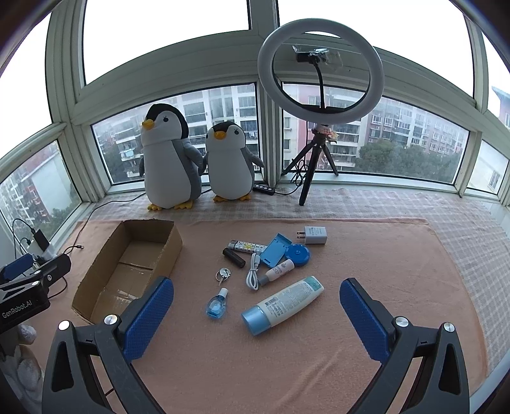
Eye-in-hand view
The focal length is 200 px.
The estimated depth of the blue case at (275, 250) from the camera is 39.1 centimeters.
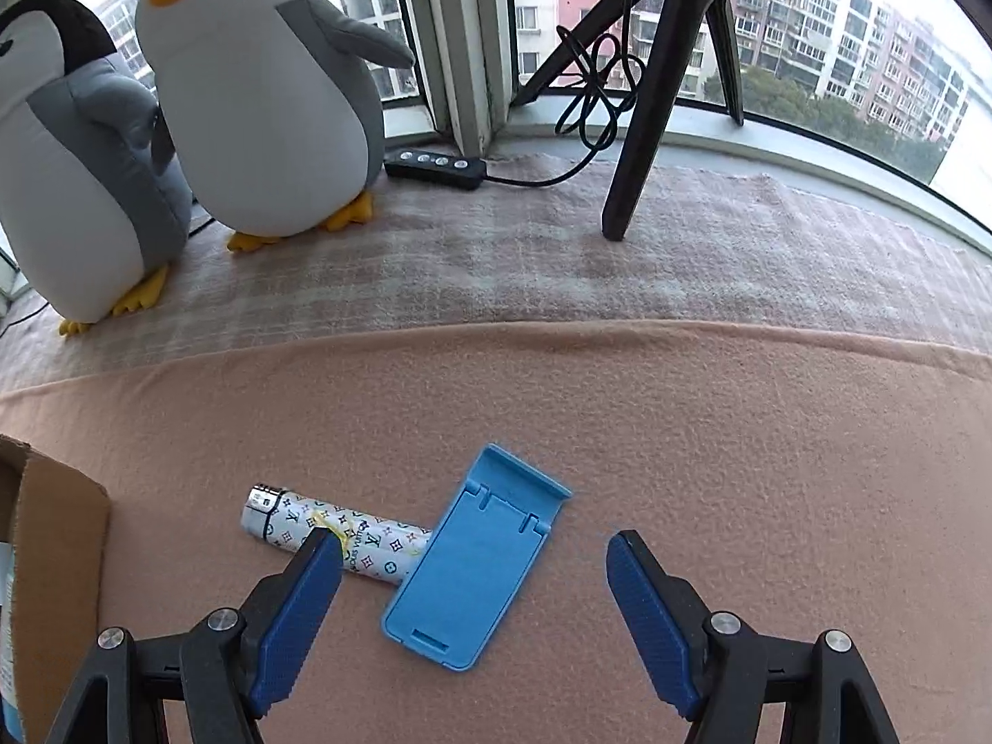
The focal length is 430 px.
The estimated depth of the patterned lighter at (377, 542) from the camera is 14.8 centimeters.
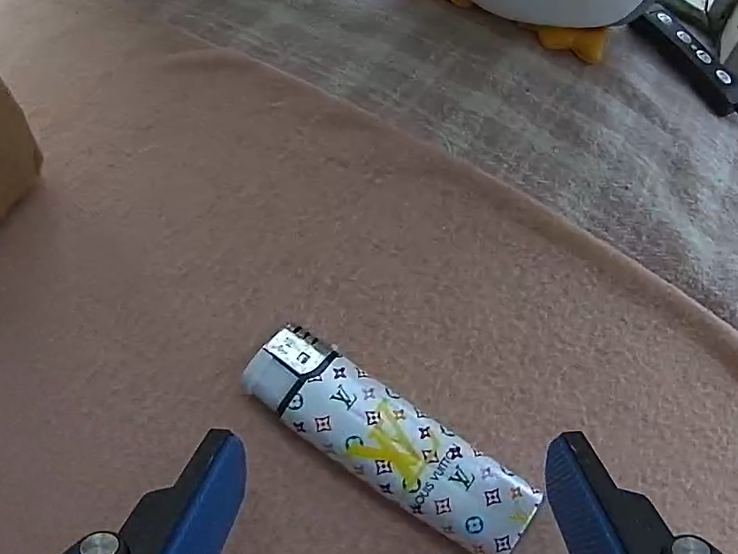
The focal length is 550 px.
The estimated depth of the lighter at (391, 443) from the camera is 13.0 centimeters.
